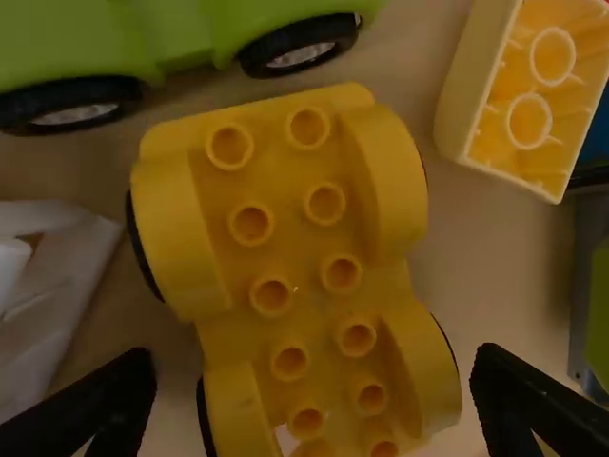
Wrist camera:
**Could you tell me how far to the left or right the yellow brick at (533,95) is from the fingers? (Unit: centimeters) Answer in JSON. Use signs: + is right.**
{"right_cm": 5.5}

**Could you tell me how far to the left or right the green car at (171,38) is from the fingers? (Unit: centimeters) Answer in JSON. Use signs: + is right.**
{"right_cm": -2.7}

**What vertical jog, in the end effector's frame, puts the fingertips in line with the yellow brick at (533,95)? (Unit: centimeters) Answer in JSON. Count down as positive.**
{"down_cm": -6.3}

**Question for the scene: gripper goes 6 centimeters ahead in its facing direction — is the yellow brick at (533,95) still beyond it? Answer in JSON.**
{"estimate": false}

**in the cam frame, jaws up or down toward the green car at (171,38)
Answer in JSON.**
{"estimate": "up"}

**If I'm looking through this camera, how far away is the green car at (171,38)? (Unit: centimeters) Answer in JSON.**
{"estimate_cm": 7.0}

